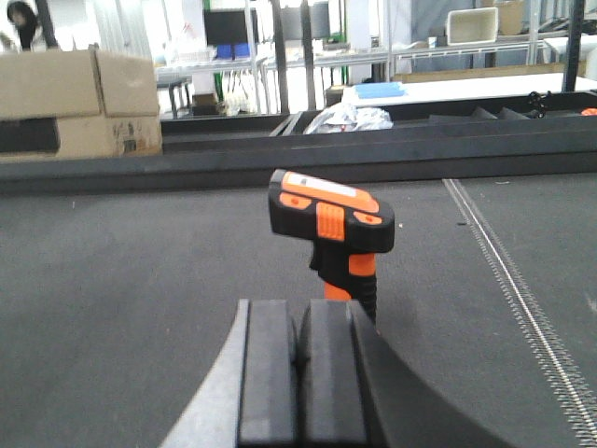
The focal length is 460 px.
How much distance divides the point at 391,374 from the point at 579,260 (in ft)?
1.911

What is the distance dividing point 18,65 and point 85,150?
0.688 ft

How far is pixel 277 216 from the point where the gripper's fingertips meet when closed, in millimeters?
222

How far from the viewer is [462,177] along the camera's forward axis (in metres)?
0.874

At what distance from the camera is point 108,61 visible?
0.976m

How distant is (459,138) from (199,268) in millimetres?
526

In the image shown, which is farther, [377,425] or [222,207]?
[222,207]

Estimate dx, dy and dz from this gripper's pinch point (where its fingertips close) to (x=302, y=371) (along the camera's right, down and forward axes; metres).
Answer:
(0.001, 0.018, 0.018)

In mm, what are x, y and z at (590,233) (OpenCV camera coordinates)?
(395, 30, 626)

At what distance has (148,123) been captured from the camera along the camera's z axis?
1.156 m

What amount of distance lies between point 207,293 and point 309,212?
0.923 ft

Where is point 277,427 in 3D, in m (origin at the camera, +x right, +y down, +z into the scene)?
(-0.003, 0.035, 0.076)

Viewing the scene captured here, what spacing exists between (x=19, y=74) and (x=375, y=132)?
78.6cm

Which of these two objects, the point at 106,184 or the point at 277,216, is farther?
the point at 106,184

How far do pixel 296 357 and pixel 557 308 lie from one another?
18.52 inches

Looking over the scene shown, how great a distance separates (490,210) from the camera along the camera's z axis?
2.377ft

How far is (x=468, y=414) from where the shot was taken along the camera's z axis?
1.211ft

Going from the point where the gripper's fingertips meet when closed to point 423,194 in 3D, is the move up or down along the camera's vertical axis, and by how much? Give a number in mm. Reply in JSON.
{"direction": "up", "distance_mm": 59}

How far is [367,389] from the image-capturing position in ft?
0.272

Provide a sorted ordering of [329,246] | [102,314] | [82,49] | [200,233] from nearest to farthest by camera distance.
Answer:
1. [329,246]
2. [102,314]
3. [200,233]
4. [82,49]

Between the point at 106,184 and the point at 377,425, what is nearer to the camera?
the point at 377,425

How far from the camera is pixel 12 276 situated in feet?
2.188

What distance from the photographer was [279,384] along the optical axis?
0.085 metres

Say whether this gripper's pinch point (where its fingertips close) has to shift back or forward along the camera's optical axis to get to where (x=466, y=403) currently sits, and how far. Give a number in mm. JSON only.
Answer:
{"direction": "forward", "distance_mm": 259}

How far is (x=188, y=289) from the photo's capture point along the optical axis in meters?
0.588

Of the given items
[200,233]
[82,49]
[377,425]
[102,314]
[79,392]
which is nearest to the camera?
[377,425]

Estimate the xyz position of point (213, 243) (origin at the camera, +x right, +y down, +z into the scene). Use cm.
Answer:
(-13.1, 4.9, 71.0)
